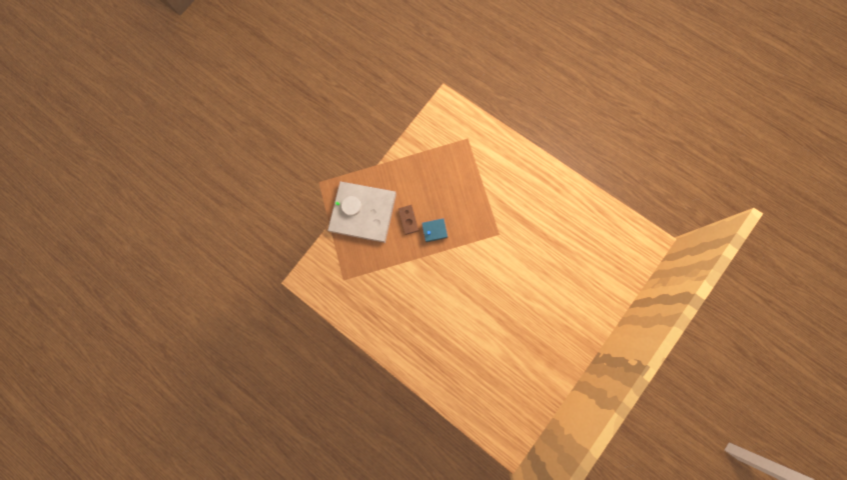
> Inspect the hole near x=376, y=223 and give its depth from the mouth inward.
0.3 centimeters
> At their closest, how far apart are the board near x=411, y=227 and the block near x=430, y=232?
1.2 centimeters
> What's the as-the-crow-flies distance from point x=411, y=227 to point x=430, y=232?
5.8 centimeters
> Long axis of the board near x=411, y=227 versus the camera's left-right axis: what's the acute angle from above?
74°
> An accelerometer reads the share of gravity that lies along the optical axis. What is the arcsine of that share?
79°
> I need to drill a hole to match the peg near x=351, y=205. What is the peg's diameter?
5.2 centimeters
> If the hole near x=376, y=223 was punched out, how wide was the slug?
2.2 centimeters
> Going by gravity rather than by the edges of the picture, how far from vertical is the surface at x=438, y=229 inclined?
90°
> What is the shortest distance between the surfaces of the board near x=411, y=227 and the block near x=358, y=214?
1.6 centimeters
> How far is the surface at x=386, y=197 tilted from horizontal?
0°
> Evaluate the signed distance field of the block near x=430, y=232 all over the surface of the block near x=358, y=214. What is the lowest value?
8.9 centimeters
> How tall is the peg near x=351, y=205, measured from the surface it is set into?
1.6 centimeters
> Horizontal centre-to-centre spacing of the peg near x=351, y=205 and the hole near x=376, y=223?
8.3 centimeters
